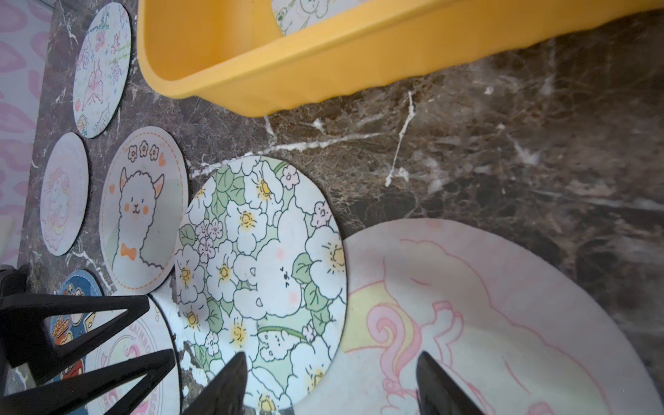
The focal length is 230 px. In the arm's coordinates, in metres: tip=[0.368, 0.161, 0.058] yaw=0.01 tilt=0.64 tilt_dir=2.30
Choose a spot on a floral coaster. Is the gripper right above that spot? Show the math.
Floral coaster: at (261, 261)
Where the gripper would land: (375, 298)
Offset right in the picture ≈ -0.092 m
Offset up in the picture ≈ 0.012 m
Picture right, in the arm's axes = (cos(yaw), sin(yaw)) = (cos(0.01), sin(0.01)) = (1.000, 0.010)
Picture up, in the arm's axes = (-sin(yaw), cos(yaw)) = (-0.010, 1.000)
Move = offset right × picture right + offset up × picture up = -0.092 × (1.000, 0.010) + 0.012 × (-0.010, 1.000) = (-0.092, 0.011) m
Goal = tip + move = (0.368, 0.161) + (-0.092, 0.011) = (0.276, 0.172) m
Distance to move = √((-0.092)² + 0.011²) = 0.093 m
Lined up (within 0.02 m)? 0.093 ≥ 0.02, so no
